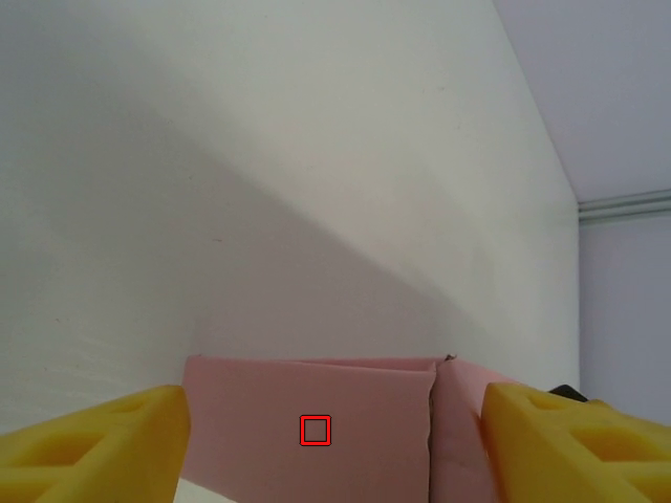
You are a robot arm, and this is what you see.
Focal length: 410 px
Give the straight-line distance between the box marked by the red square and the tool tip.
Measured at the fingertips, my distance to the box marked by the red square is 1.6 cm.
